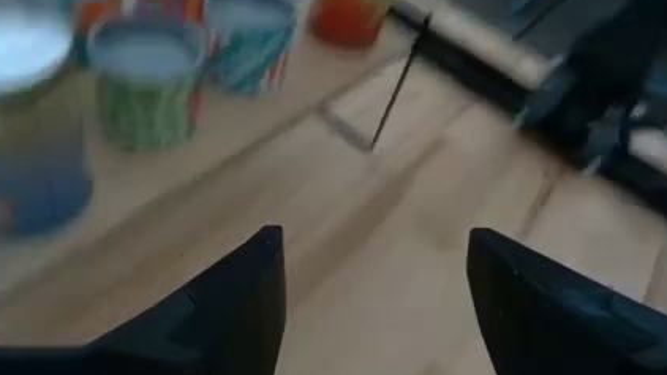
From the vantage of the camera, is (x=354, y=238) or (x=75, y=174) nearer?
(x=75, y=174)

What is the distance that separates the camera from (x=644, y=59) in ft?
1.803

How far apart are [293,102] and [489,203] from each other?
298mm

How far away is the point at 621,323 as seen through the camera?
6.6 centimetres

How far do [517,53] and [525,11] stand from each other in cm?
244.8

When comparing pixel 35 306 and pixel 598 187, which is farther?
pixel 598 187

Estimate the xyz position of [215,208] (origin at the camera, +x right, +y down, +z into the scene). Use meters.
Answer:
(-0.110, 0.019, 0.480)

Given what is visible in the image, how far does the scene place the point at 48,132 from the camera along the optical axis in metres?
0.217

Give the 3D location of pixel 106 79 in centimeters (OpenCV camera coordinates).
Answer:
(-12.3, -5.8, 27.5)

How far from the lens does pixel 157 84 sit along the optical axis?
273 mm

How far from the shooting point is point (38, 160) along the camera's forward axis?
225 mm

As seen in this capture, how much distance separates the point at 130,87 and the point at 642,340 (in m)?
0.267

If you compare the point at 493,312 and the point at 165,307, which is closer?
the point at 165,307

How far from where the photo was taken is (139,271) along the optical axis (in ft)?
1.383

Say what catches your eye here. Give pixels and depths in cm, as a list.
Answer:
- shelf cans (146, 78): 27.1 cm

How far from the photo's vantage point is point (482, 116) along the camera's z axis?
0.679 m

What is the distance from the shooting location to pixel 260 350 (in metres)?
0.082

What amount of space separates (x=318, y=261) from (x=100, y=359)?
0.438m
